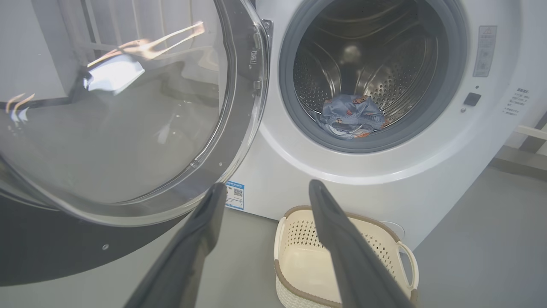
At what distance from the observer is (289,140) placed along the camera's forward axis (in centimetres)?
48.4

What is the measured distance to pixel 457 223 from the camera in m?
0.695

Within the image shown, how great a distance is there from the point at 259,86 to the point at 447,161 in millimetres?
401

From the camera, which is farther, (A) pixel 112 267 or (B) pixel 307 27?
(A) pixel 112 267

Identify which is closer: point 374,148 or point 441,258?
point 374,148

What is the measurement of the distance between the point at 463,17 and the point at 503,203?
36.86 inches

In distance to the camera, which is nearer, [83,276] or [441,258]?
[83,276]

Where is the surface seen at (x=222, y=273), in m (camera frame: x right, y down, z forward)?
(-0.121, 0.296, 0.488)

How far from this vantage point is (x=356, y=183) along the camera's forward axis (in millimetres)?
483

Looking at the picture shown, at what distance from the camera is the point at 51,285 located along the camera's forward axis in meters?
0.415

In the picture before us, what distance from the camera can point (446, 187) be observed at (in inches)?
17.17

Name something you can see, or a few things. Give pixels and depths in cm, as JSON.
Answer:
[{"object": "white washing machine", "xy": [427, 162], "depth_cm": 42.7}, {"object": "cream basket", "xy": [299, 261], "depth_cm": 54.1}]

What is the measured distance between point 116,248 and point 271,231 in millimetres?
418

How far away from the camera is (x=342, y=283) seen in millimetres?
64

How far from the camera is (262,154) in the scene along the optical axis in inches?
19.67

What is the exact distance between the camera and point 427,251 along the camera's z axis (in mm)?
594

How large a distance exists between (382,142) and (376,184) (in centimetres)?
10.0

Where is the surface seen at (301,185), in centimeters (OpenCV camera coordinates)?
(7.0, 9.0, 51.9)
